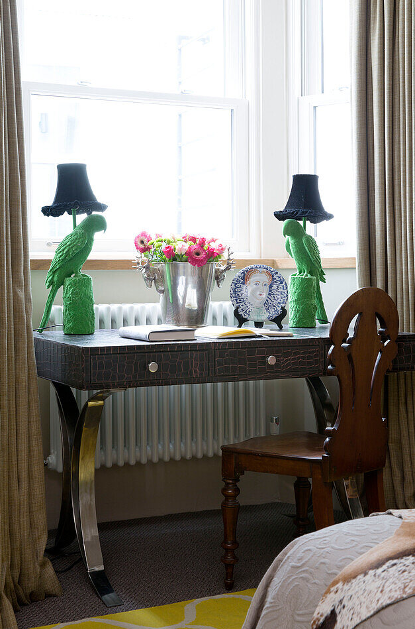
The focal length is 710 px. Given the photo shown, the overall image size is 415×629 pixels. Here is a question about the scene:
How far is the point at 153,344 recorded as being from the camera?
2.00m

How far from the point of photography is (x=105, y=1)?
2848 mm

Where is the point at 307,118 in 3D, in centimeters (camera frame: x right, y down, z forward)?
(43, -85, 307)

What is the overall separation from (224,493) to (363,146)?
4.49 feet

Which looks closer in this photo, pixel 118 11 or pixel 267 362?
pixel 267 362

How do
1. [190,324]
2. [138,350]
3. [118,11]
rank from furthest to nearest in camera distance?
[118,11]
[190,324]
[138,350]

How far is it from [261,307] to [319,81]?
3.82 feet

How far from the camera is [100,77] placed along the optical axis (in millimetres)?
2837

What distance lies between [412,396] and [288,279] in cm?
76

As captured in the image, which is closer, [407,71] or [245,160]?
[407,71]

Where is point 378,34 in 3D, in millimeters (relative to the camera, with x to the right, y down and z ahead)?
(630, -1028, 2590)

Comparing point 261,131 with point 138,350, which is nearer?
point 138,350

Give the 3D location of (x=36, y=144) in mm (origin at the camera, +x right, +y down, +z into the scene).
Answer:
(-666, -660, 2740)

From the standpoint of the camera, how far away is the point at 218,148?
10.0 ft

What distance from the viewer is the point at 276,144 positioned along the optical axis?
3052mm

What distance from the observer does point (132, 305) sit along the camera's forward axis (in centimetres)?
268

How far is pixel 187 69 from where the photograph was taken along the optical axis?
2.99 meters

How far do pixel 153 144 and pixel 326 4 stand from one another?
988 mm

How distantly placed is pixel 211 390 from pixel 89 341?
2.84 ft

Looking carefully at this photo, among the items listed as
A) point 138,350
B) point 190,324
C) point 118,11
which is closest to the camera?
point 138,350

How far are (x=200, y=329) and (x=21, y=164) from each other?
77 centimetres

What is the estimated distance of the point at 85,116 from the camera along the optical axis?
2.82 metres

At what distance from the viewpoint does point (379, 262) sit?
2.63 m
